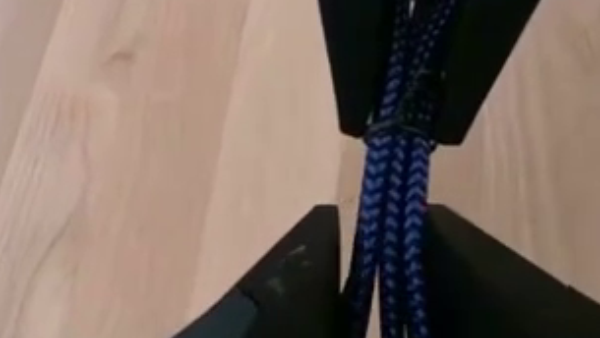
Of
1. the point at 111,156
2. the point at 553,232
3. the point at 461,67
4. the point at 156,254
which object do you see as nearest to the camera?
the point at 461,67

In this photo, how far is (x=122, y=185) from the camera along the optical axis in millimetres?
241

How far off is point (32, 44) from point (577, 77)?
22.6 cm

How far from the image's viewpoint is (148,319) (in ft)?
0.71

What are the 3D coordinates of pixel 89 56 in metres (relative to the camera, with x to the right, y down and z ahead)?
(-0.089, -0.048, 0.272)

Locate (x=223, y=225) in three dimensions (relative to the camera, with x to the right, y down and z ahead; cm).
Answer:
(-2.6, 1.9, 22.3)

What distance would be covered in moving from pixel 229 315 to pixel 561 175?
0.502 feet

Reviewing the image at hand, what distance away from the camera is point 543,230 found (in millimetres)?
189

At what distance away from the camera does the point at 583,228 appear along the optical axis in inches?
7.33

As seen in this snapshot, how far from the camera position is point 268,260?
0.09 meters

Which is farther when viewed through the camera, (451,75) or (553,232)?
(553,232)

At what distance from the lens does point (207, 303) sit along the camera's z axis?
21.4 centimetres

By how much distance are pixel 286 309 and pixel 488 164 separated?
14.7 centimetres

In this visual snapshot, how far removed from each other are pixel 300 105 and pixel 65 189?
0.10 metres

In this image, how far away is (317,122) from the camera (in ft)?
0.74

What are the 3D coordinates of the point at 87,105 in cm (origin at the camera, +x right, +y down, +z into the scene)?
(-8.6, -2.6, 26.1)

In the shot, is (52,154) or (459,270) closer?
(459,270)

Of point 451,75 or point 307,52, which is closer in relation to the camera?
point 451,75

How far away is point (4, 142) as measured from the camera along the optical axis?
0.27 m

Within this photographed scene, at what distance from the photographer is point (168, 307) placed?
21.7 cm

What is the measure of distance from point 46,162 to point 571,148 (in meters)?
0.20

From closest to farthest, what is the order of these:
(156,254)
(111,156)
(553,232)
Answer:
1. (553,232)
2. (156,254)
3. (111,156)

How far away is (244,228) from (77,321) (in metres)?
0.07
